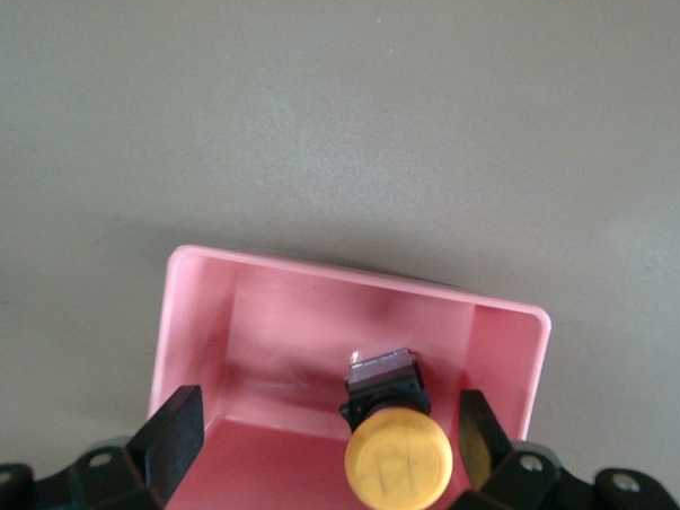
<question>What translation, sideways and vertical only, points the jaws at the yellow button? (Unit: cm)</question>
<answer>right: 2.3, down: 1.6</answer>
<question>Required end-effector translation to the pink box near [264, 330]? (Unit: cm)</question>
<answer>left: 4.1, up: 0.5, forward: 6.8</answer>
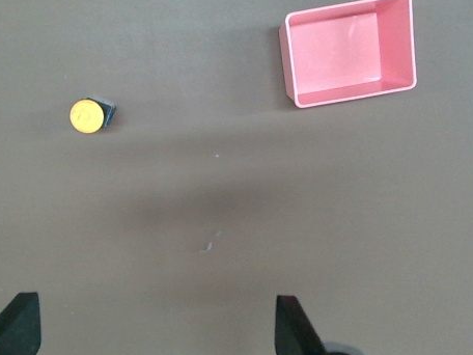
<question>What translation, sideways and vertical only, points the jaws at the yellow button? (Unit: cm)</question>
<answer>left: 10.3, up: 7.4</answer>
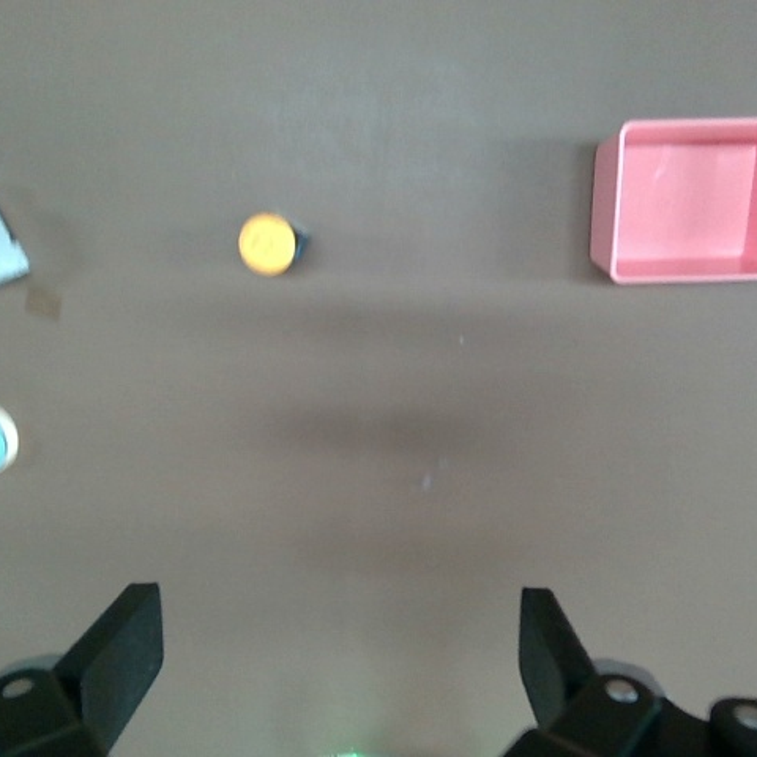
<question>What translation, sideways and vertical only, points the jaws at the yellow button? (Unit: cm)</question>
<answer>left: 7.0, up: 12.9</answer>
